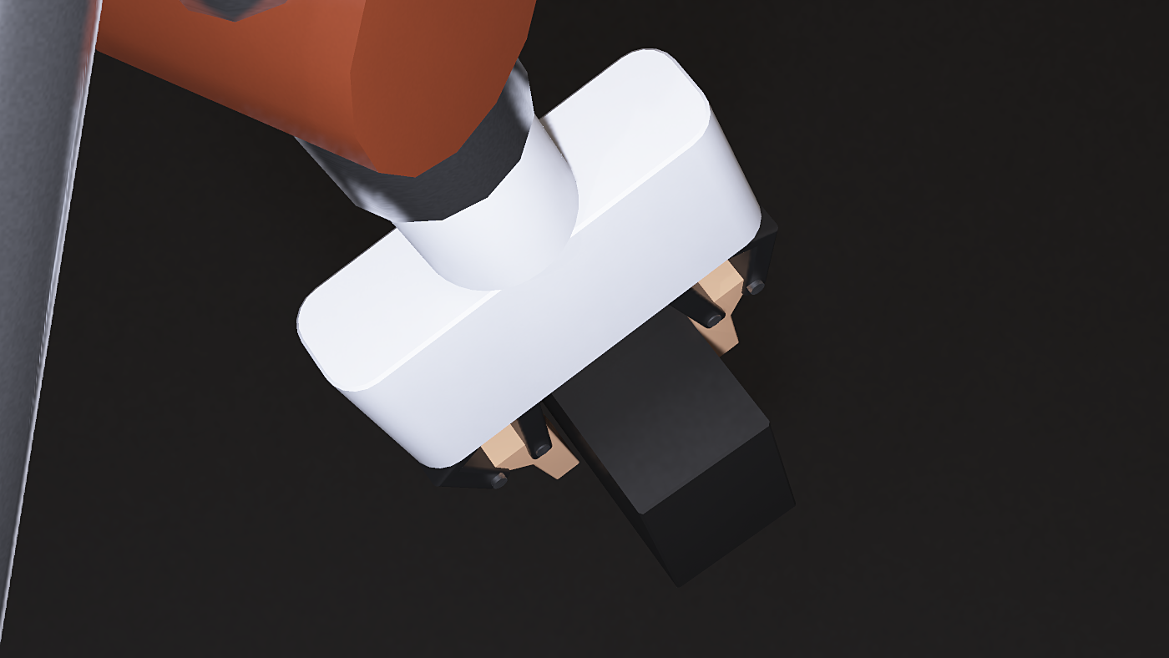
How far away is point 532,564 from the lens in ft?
3.484

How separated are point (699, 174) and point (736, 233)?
1.51 inches

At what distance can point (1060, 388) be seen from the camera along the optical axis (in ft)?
4.160

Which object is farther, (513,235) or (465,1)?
(513,235)

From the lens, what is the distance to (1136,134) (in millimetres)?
1578

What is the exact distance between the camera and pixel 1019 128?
1560 mm

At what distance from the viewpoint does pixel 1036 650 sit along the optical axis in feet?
3.479

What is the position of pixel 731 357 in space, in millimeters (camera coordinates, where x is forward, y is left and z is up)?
(1247, -84, -17)

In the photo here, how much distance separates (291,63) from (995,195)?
3.705 ft

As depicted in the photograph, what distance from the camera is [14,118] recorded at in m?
0.313

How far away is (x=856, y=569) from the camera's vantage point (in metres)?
1.095

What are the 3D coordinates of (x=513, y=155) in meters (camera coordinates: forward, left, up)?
(0.465, 0.015, 0.037)

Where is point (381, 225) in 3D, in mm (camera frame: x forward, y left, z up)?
(1318, 123, 63)

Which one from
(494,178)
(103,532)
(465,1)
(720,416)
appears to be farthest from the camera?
(103,532)

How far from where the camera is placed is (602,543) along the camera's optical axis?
1.084m

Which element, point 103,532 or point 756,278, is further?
point 103,532

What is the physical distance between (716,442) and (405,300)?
0.370ft

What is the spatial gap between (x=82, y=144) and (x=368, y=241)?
0.200 m

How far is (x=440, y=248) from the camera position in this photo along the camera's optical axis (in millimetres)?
492

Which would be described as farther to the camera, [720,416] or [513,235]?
[720,416]

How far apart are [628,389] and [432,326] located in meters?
0.101

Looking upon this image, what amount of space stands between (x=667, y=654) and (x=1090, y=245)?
54.1 centimetres

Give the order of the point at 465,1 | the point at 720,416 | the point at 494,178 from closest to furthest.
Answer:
the point at 465,1 < the point at 494,178 < the point at 720,416
